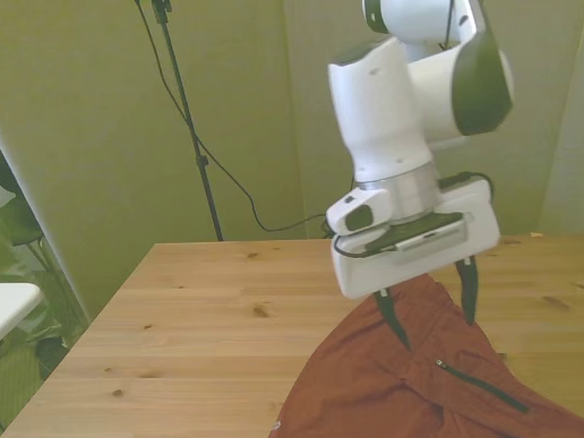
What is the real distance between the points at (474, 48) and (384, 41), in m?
0.105
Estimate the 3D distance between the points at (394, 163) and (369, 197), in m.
0.045
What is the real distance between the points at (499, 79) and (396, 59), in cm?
11.6
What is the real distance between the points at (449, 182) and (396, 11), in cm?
29.0
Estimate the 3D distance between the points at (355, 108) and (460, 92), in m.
0.119
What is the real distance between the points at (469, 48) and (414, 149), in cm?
13.1
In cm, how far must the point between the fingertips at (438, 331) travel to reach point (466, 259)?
10.3
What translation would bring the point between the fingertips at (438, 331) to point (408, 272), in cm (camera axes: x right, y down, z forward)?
-4.7, -7.7, -5.5
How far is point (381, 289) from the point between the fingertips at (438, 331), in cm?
10.6
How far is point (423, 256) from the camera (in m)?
0.513
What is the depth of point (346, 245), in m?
0.484
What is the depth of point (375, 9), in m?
0.773
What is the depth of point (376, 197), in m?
0.463
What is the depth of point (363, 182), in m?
0.472
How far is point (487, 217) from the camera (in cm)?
51.2
